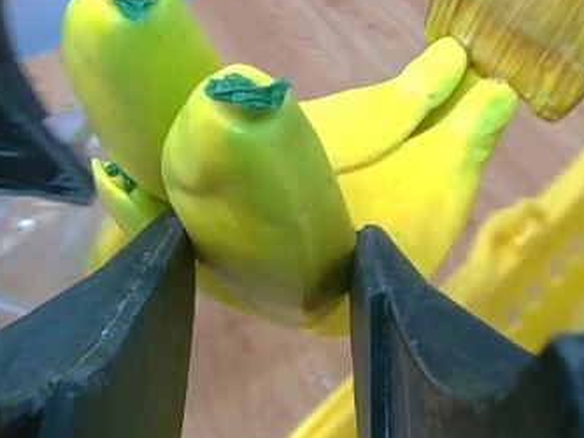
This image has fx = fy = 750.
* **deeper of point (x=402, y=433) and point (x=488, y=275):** point (x=488, y=275)
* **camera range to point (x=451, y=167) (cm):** 20.8
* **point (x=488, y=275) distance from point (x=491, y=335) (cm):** 22.2
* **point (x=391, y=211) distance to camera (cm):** 19.3
